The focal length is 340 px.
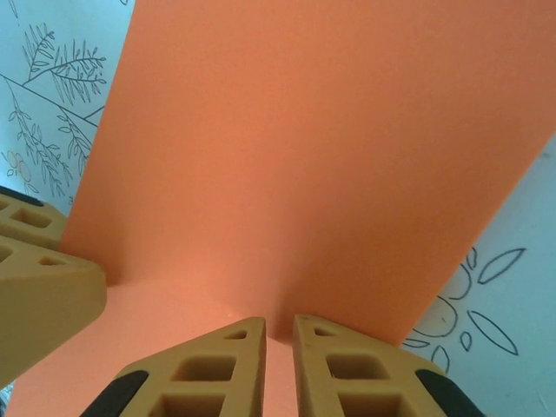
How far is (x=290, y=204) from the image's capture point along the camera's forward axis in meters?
0.080

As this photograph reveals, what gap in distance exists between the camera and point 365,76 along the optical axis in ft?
0.212

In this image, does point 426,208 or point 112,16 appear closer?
point 426,208

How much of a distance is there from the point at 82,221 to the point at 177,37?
6.4 centimetres

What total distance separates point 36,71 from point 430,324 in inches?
6.04

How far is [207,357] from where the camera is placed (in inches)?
2.82

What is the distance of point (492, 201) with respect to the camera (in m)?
0.061

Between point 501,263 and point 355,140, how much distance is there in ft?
0.118

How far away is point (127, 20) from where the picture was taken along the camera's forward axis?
9.5 centimetres

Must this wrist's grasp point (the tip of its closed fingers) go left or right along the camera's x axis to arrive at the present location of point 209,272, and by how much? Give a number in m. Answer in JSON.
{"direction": "left", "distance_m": 0.020}

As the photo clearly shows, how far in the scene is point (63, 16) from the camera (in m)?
0.109

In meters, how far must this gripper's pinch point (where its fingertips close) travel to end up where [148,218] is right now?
0.051

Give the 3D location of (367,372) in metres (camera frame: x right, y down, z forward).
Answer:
(0.019, 0.035, 0.072)

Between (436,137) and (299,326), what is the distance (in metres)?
0.052

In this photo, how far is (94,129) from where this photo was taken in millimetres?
117

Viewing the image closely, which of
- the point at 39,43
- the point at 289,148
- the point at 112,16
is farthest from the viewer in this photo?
the point at 39,43

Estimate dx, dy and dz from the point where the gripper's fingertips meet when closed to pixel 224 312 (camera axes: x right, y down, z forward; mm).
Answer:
(-16, -4, 7)

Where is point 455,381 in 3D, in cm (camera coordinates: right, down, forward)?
(3.9, 3.8, 7.4)

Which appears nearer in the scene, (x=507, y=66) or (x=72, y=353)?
(x=507, y=66)

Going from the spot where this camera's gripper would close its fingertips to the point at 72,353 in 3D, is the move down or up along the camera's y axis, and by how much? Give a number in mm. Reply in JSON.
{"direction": "down", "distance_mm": 21}

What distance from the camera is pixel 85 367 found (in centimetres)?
12.7

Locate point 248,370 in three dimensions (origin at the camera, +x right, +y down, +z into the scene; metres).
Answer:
(-0.006, 0.031, 0.065)

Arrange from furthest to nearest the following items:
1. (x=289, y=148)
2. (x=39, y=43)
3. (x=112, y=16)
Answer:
(x=39, y=43)
(x=112, y=16)
(x=289, y=148)

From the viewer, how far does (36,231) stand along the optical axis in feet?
0.343

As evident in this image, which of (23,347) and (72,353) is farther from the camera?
(72,353)

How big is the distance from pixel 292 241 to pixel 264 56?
1.65 inches
